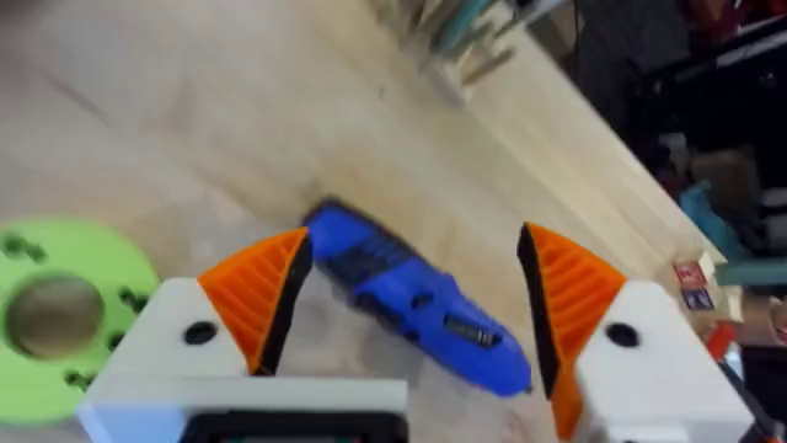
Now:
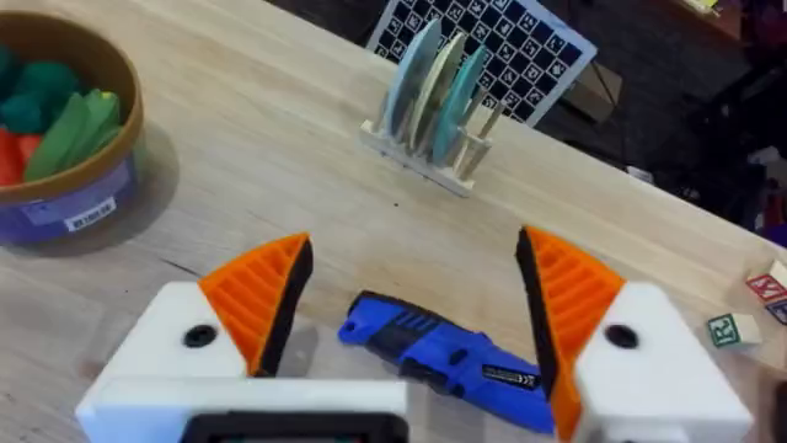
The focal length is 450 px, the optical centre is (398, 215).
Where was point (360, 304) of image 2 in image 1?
[324, 217]
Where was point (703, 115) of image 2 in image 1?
[637, 85]
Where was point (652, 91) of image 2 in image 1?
[604, 46]
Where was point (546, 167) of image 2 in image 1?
[544, 99]
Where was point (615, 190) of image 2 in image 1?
[597, 143]
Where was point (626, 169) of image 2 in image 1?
hidden
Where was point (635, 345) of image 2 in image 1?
on the gripper
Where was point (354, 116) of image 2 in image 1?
out of view
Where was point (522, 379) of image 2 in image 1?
[481, 334]
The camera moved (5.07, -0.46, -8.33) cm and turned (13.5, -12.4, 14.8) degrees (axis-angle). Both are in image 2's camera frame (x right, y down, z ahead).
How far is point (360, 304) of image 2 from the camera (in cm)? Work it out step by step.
Same point in image 1: (324, 217)
Lens distortion: small
With the camera's turn undone = (324, 217) rotated by (-13.5, 12.4, -14.8) degrees = (438, 331)
Shift in x = 438 − 360 = 78 px
Pixels from centre = 438 − 398 = 40 px
Depth = (focal length × move right − pixels from centre × move ahead) ÷ shift = (450 × 5.07 − 40 × (-8.33)) ÷ 78 = (2281.5 − (-333.2)) ÷ 78 = 2614.7 ÷ 78 = 33.5 cm
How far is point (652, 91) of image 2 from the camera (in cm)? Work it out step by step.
Same point in image 1: (604, 46)
Lens distortion: small
With the camera's turn undone = (604, 46) rotated by (-13.5, 12.4, -14.8) degrees = (673, 85)
Shift in x = 673 − 652 = 21 px
Pixels from centre = 673 − 398 = 275 px
Depth = (focal length × move right − pixels from centre × move ahead) ÷ shift = (450 × 5.07 − 275 × (-8.33)) ÷ 21 = (2281.5 − (-2290.75)) ÷ 21 = 4572.25 ÷ 21 = 217.7 cm
